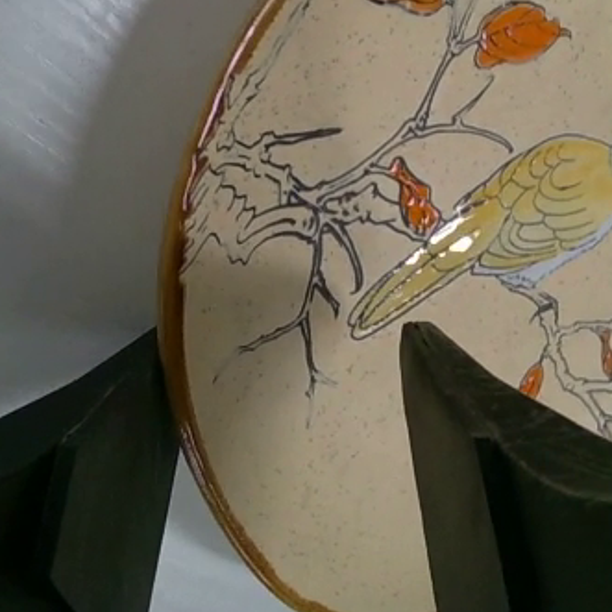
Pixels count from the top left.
(1) On a round trip from its current spot to the painted bird and back, does the gripper's outbound leg head left in the camera view?
A) yes B) no
Solution: B)
(2) Swiping the painted bird away from the gripper: left or right, from the camera's view?
A) right B) left
Solution: A)
